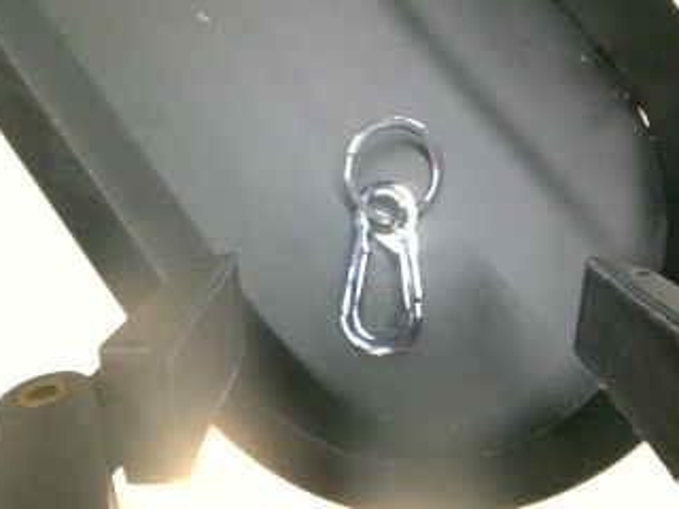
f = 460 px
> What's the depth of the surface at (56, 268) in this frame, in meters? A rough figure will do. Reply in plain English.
The surface at (56, 268) lies at roughly 0.14 meters from the camera.
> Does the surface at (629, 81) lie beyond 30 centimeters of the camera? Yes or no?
no
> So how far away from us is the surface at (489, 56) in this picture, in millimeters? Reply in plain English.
In this image, the depth of the surface at (489, 56) is roughly 141 millimeters.
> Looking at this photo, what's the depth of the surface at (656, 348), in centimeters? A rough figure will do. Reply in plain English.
The surface at (656, 348) sits 7 centimeters from the camera.
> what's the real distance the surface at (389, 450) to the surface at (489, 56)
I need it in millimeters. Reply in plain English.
The real-world distance between the surface at (389, 450) and the surface at (489, 56) is approximately 124 millimeters.
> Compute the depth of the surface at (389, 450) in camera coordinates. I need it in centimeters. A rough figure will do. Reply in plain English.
From where the picture was taken, the surface at (389, 450) is about 14 centimeters away.
